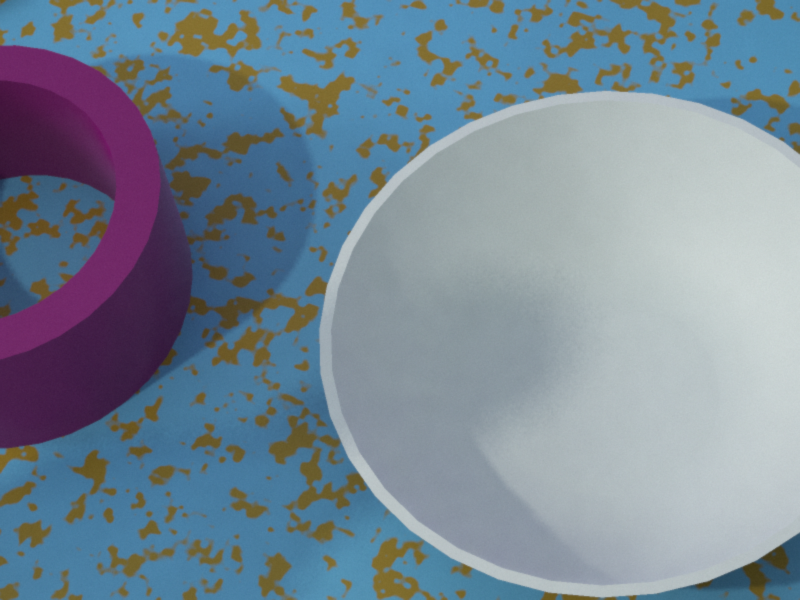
What distance is the bowl near (579, 344) from the camera at? Use cm. Just the number.
60.9
Give me the depth of the spot at (462, 454). Use cm. Just the number.
59.3
Give me the range from the camera to the spot at (0, 88). Use cm. Just the number.
61.9
depth of the spot at (799, 585)
Use cm. Just the number.
57.3
